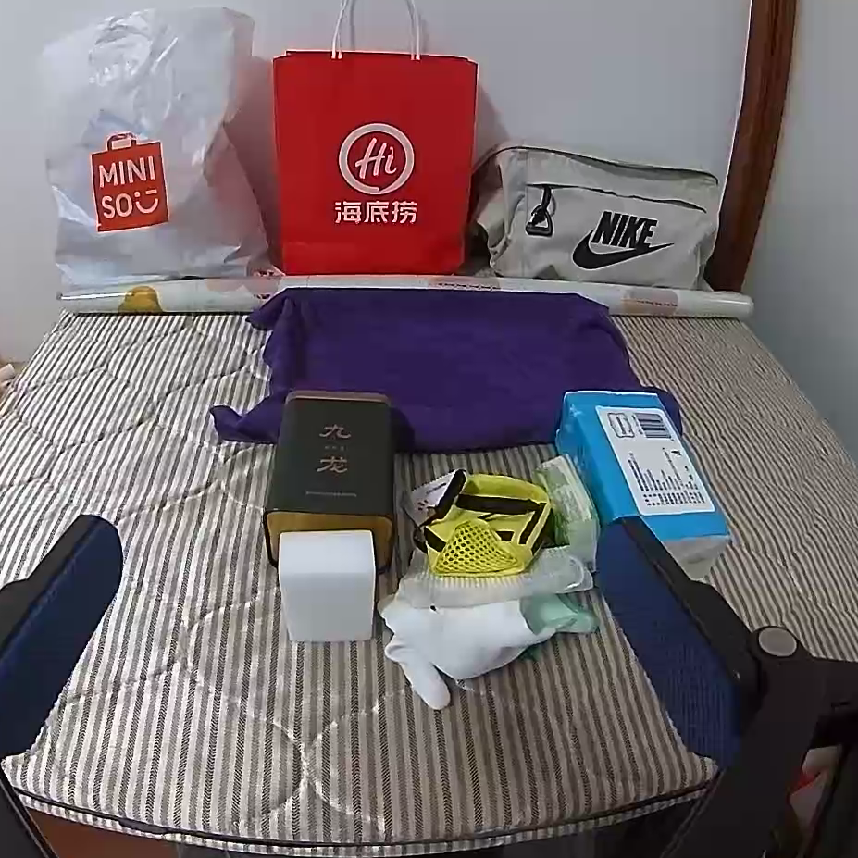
Q1. Do you know how wide the white block at [326, 569] is? Answer in m. Answer in JSON.
A1. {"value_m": 0.049}

Q2. What's the distance from my viewpoint to the red paper bag at [372, 134]? Answer in m. Answer in JSON.
A2. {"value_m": 0.602}

Q3. Which one is more distant from the lens: the grey bag at [557, 214] or the purple cloth at [475, 368]? Answer in JSON.
A3. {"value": "grey bag"}

Q4. From the camera, how far is the white block at [326, 569]? Answer in m. Answer in JSON.
A4. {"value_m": 0.276}

